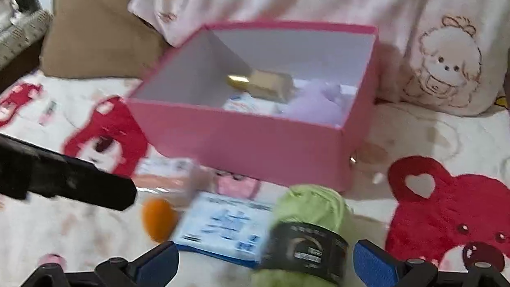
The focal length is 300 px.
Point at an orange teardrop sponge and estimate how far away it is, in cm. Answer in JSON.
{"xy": [160, 218], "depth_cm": 32.6}
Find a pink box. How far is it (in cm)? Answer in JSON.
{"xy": [318, 54], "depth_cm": 39.9}
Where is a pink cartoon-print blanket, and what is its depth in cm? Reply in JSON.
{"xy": [441, 190], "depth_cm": 28.9}
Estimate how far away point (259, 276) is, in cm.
22.6
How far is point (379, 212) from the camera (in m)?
0.29
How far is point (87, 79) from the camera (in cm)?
60.2
